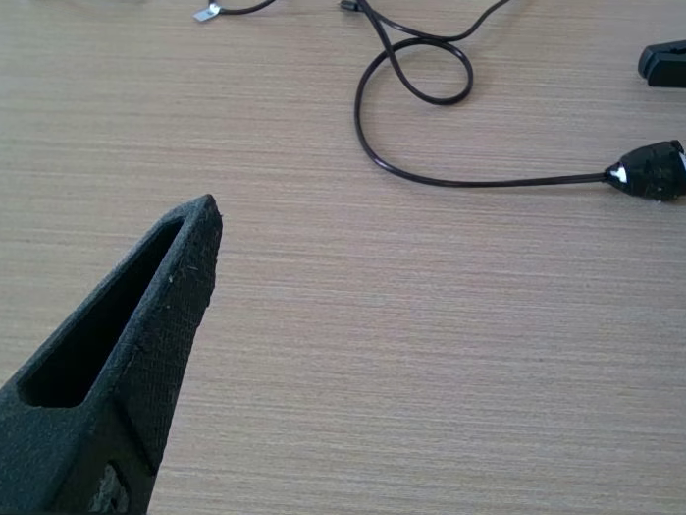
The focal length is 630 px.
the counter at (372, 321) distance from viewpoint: 309mm
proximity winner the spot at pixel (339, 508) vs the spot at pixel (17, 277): the spot at pixel (339, 508)
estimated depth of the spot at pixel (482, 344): 296mm
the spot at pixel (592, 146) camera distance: 358mm
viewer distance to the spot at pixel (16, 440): 75mm
